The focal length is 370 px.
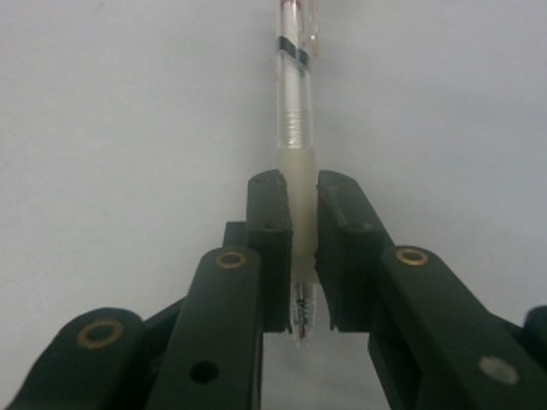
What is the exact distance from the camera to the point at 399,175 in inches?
5.51

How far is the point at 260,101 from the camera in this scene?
15.3cm

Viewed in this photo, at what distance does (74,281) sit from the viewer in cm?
12.9

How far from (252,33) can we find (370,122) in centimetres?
6.8

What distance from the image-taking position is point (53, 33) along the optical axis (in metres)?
0.170

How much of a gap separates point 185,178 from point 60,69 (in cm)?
8.1

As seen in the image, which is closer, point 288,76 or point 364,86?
point 288,76

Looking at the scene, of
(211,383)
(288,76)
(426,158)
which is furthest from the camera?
(426,158)

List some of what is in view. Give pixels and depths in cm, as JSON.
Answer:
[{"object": "pen", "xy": [294, 128], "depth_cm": 11.2}]

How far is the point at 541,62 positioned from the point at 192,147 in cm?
15.2

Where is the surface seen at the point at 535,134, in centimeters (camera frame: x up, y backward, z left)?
(2.8, -14.5, -10.3)

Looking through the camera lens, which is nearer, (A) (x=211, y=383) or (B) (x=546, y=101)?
(A) (x=211, y=383)

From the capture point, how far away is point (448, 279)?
2.74 inches

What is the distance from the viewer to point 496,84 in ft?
0.505

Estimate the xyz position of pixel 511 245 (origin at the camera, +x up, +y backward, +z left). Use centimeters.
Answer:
(-1.4, -13.0, -8.4)

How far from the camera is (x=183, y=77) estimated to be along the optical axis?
159 mm

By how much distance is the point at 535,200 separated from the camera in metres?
0.135

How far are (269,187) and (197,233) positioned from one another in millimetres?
46
